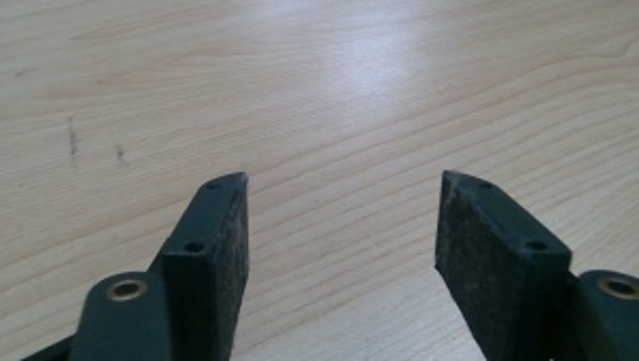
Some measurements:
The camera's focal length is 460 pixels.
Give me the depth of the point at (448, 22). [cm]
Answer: Approximately 30.5 cm.
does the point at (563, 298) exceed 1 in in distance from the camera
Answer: Yes
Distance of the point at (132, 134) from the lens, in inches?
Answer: Maybe 8.9 in.
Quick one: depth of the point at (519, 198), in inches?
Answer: 8.1 in, roughly.
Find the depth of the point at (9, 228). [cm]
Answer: That's 18.5 cm.
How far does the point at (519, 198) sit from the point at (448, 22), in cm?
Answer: Just about 14.9 cm.
